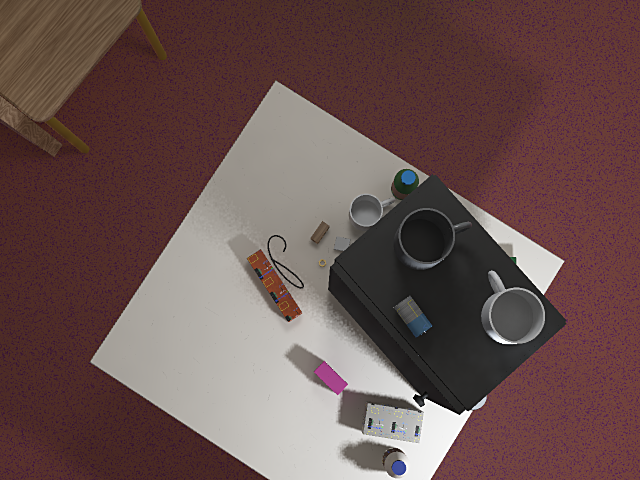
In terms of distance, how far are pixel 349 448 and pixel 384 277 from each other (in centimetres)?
70.4

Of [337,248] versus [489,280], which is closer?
[489,280]

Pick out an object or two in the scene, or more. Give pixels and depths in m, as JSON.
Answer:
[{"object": "mug", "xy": [512, 313], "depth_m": 1.569}, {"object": "box", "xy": [330, 378], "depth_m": 2.099}]

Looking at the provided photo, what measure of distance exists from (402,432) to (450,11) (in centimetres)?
150.2

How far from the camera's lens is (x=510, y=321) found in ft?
5.142

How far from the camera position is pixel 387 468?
2.039 m

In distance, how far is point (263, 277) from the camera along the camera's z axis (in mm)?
2155

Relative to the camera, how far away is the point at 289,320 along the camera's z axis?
7.034 feet

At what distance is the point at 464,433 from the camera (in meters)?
2.886

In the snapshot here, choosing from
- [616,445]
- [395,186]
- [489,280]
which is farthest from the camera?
[616,445]

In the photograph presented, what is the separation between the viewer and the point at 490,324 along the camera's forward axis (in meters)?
1.498

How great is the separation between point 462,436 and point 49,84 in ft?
5.109

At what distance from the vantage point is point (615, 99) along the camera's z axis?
3.000m

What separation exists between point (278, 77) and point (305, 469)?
1.341 m

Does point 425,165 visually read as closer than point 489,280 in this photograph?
No

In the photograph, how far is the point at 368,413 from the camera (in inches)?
82.15

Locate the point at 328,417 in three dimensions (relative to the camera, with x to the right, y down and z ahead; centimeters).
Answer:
(1.9, 39.9, 216.2)

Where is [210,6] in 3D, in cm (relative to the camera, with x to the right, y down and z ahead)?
(-34.6, -73.8, 303.8)
